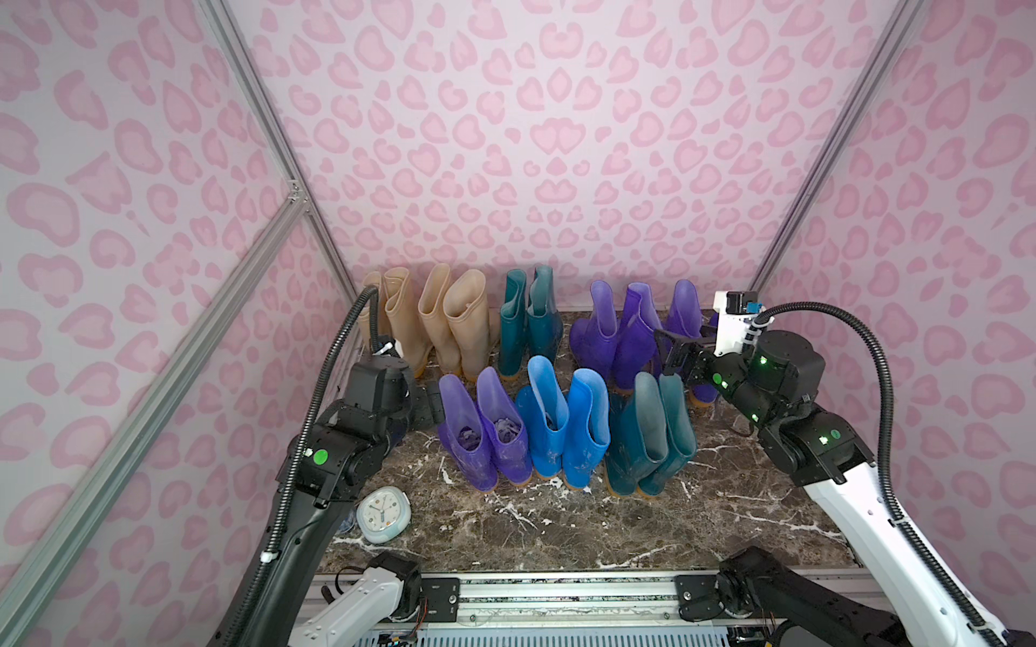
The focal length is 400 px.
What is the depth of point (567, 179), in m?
0.971
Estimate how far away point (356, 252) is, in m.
1.110
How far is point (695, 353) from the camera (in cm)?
56.9
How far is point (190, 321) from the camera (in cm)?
67.3
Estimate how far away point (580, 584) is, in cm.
77.5
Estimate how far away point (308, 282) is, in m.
1.022
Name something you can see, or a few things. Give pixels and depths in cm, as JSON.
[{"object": "purple boot shaft in pile", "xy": [640, 322], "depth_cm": 84.1}, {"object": "beige boot with paper stuffing", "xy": [465, 299], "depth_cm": 94.2}, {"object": "teal boot lying in pile", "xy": [545, 327], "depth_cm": 87.3}, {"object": "teal boot standing at back", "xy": [512, 336], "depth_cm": 90.8}, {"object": "mint alarm clock", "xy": [383, 514], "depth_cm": 83.0}]
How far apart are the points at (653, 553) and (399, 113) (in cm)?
104.5
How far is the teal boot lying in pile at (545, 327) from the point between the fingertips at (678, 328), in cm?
29.8
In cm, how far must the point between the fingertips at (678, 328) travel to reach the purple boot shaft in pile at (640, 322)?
18.0
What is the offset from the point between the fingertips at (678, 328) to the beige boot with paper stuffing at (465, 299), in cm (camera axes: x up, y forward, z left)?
7.8, 27.9, 39.6
